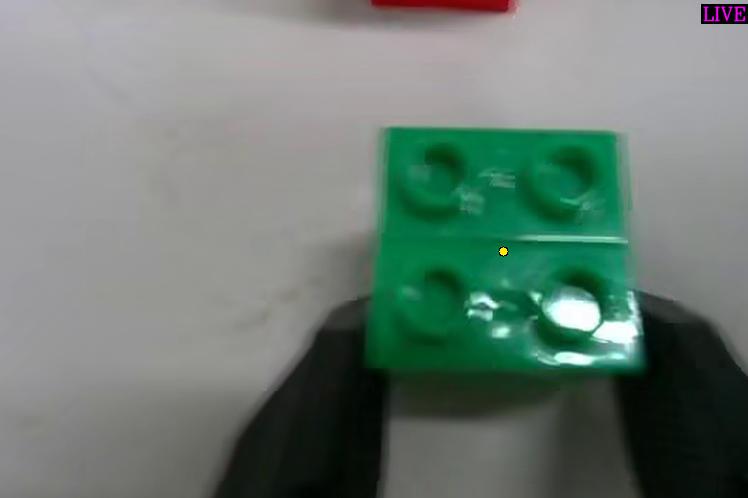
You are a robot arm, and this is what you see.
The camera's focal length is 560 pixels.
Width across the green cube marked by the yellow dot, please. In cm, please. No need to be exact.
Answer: 3
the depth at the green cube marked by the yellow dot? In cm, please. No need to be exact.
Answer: 8
